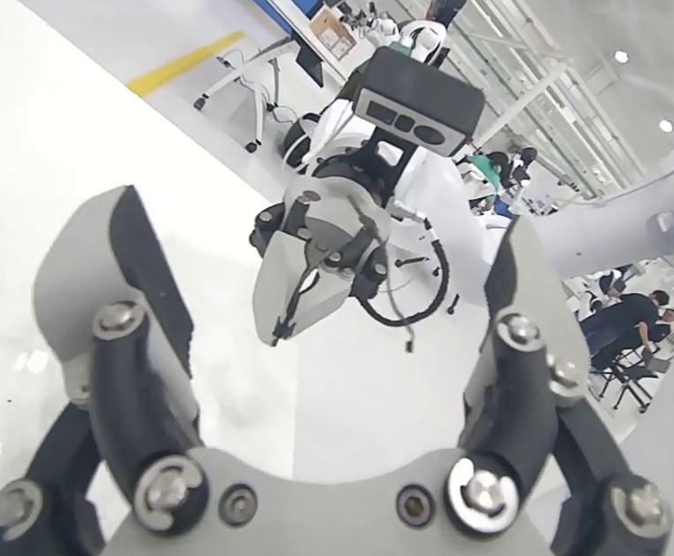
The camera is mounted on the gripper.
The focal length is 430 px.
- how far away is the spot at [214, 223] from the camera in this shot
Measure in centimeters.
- 58.9 centimeters
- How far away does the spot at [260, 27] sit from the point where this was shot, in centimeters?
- 452.9 centimeters
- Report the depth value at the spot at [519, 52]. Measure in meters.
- 5.237 meters
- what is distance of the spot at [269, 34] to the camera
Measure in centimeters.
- 458.8 centimeters
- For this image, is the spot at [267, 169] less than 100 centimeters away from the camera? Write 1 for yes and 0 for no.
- 0
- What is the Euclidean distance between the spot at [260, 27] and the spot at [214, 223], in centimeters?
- 491.5 centimeters
